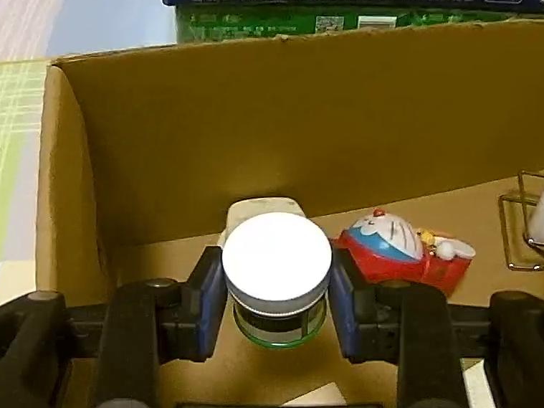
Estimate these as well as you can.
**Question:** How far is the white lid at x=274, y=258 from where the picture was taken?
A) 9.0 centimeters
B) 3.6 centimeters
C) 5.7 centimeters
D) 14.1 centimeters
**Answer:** D

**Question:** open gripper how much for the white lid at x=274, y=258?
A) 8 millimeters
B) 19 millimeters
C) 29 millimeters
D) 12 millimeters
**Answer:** C

